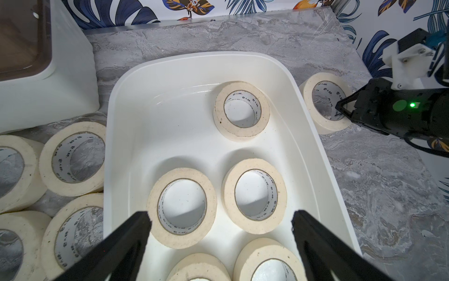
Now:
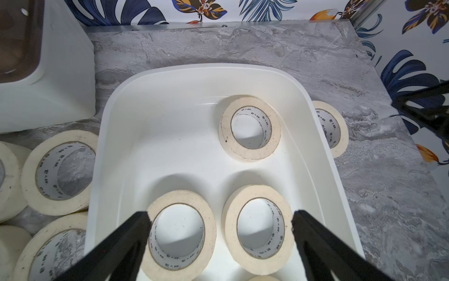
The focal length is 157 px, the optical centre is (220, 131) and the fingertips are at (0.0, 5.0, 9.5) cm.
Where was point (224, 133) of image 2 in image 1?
[218, 115]
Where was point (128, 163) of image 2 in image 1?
[134, 148]
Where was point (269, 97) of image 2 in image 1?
[258, 81]
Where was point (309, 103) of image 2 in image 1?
[293, 84]
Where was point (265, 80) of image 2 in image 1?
[252, 65]
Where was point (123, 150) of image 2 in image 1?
[128, 136]
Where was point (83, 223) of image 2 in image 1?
[99, 202]
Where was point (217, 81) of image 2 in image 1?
[209, 69]
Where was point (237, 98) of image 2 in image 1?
[228, 84]
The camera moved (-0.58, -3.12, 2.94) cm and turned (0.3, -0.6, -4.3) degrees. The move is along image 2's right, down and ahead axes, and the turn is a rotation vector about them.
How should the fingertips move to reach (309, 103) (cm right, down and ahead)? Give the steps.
Match in image 1: (293, 84)
Lens distortion: small, but non-square pixels can throw off triangulation
Estimated depth ~ 26.5 cm
Right of the camera ~ 14.9 cm
Down from the camera ~ -4.5 cm
Offset = (right, down, depth) - fingertips = (14.9, -4.5, 26.5) - (0.0, 5.0, 9.5) = (14.9, -9.5, 17.0) cm
Would closing now pinch that exact spot? no
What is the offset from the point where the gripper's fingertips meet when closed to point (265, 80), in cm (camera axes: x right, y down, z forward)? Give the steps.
Match in image 1: (252, 65)
Lens distortion: small, but non-square pixels can throw off triangulation
Estimated depth ~ 28.9 cm
Right of the camera ~ 8.2 cm
Down from the camera ~ -8.7 cm
Offset = (right, down, depth) - fingertips = (8.2, -8.7, 28.9) - (0.0, 5.0, 9.5) = (8.2, -13.7, 19.4) cm
Would closing now pinch that exact spot? no
